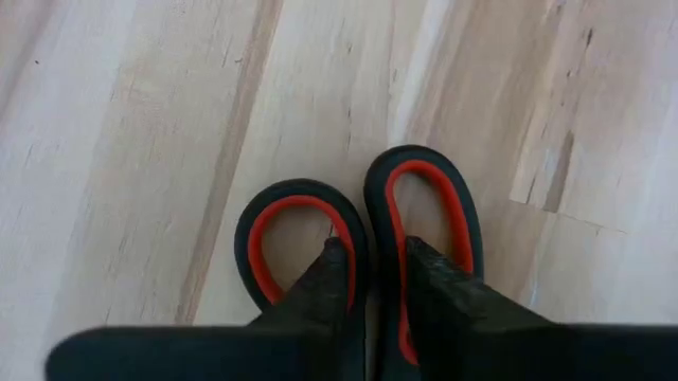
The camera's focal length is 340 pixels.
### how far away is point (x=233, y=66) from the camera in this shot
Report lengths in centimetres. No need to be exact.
about 10 centimetres

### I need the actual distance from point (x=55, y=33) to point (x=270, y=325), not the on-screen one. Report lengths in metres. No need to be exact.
about 0.10 metres

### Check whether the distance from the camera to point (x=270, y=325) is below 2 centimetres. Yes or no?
no

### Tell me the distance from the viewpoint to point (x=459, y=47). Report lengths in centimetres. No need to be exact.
about 10 centimetres

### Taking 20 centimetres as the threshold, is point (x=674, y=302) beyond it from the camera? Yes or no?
no

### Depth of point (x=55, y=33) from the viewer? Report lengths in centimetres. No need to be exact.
about 9 centimetres

